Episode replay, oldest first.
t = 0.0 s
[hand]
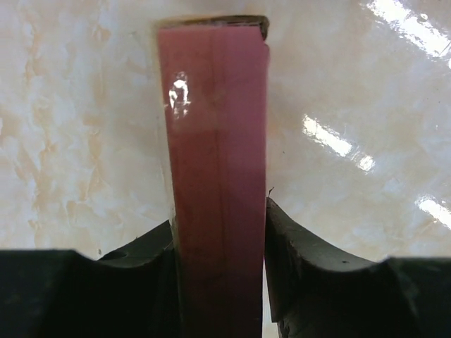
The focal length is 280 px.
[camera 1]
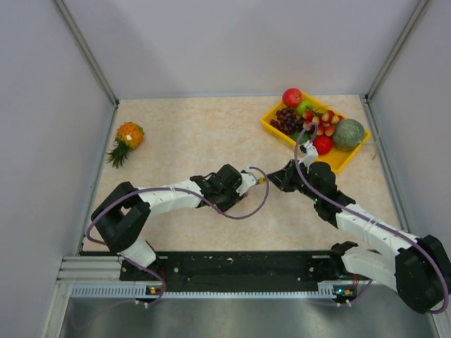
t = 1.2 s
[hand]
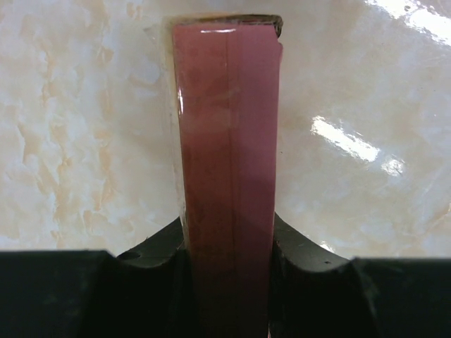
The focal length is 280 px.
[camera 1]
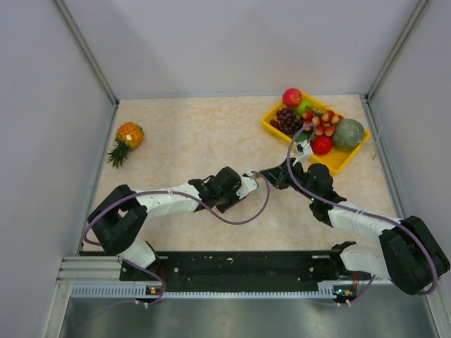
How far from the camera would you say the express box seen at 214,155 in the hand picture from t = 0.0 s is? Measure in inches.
2.9 in.
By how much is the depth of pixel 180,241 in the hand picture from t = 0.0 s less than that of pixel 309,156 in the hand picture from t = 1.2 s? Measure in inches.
2.8 in.
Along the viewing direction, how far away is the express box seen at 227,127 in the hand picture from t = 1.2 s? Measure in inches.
2.6 in.
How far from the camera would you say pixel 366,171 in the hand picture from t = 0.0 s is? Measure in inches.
5.9 in.
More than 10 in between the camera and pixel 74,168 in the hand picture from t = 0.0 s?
No.
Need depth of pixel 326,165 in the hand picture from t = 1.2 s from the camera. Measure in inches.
6.0 in.
